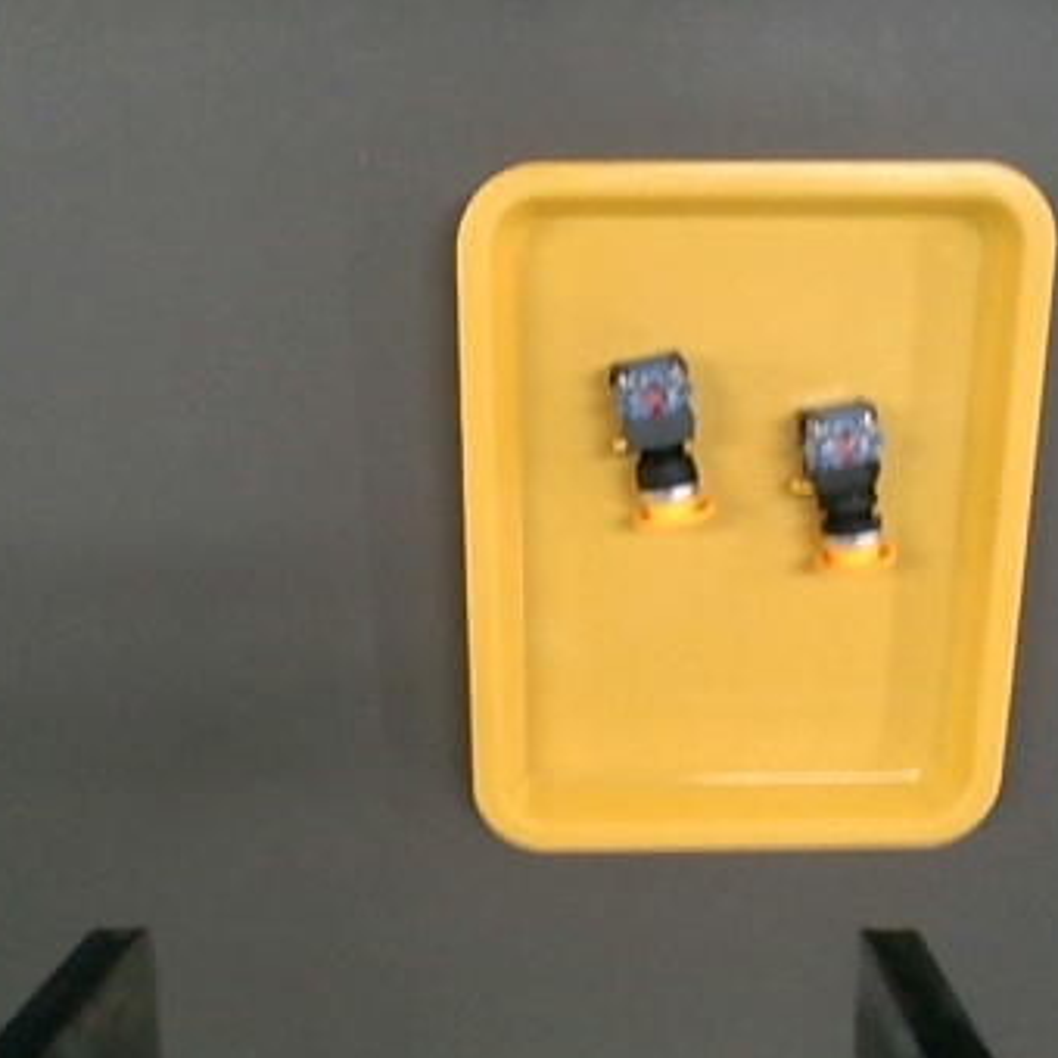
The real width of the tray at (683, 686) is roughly 27 cm.
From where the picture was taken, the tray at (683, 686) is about 62 cm away.
